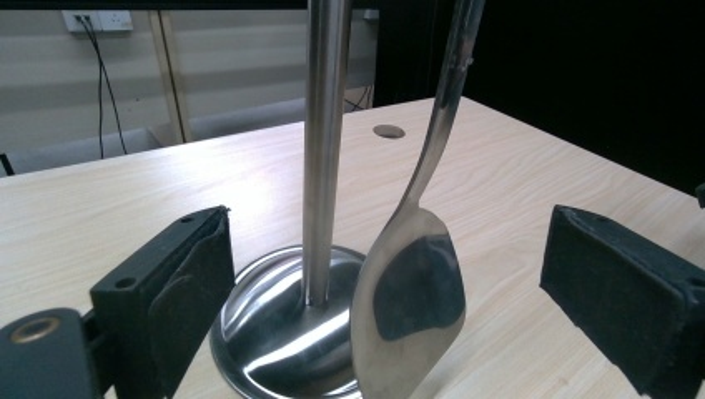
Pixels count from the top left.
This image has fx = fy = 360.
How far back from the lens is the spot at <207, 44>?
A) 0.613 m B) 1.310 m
B
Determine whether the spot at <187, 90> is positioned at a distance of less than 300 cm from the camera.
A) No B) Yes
B
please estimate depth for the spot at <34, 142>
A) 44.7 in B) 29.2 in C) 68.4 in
A
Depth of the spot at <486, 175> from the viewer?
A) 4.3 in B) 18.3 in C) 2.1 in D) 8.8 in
B
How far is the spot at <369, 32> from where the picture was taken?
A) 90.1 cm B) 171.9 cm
B
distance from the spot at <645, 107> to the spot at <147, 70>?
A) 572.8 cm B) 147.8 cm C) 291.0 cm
B
